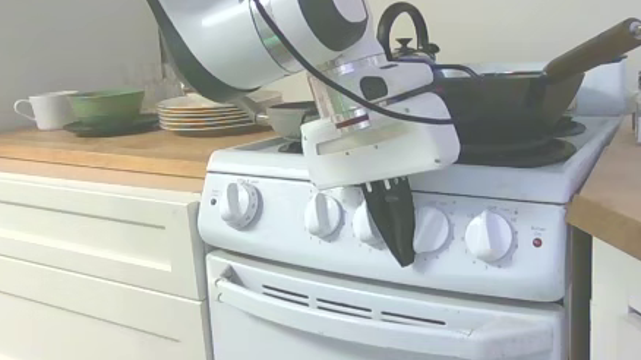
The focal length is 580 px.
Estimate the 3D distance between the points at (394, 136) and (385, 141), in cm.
1.3
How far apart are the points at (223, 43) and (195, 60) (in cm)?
3.3
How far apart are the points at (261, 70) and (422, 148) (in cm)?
16.6
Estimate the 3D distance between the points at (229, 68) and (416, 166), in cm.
19.8
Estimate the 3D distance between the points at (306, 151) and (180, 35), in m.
0.210
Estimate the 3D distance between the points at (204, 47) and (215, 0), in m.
0.044
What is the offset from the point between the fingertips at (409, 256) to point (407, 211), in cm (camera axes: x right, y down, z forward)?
-0.2, -5.1, -1.2
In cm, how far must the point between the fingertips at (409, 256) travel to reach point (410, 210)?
5.3
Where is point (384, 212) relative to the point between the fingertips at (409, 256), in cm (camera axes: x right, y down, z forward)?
-2.7, -4.9, -0.7
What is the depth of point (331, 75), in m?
0.581
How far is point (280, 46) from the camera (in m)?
0.501
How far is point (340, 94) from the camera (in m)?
0.579
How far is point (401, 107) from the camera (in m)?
0.550
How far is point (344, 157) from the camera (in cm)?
63.0
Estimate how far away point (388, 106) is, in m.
0.559
